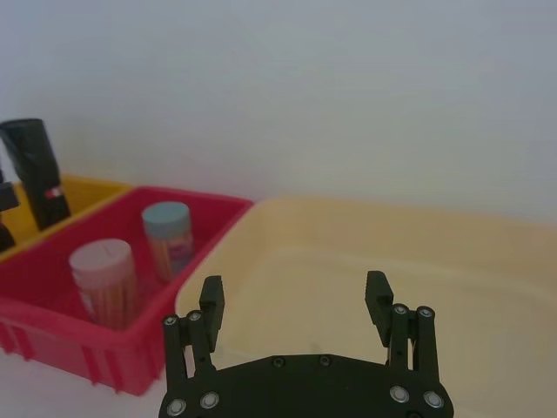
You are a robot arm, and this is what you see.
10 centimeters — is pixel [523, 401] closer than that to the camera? No.
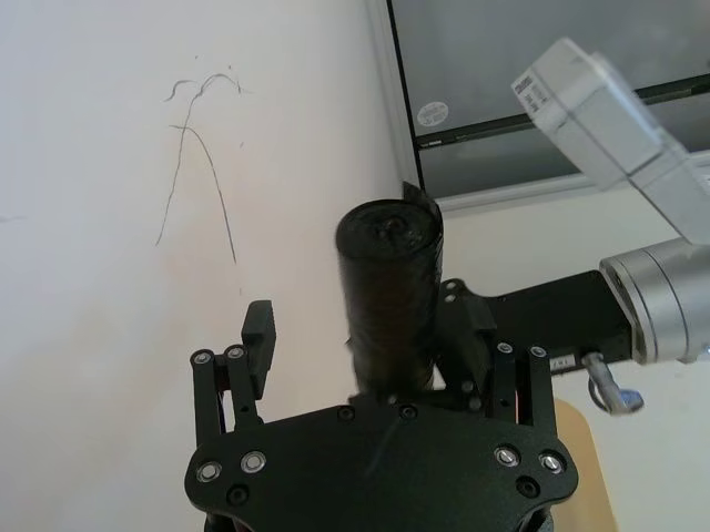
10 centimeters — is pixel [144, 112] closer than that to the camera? No.
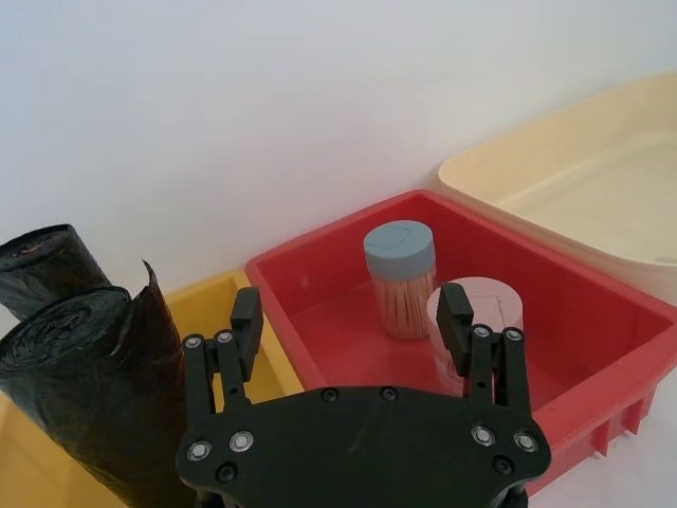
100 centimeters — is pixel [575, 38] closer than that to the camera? Yes.
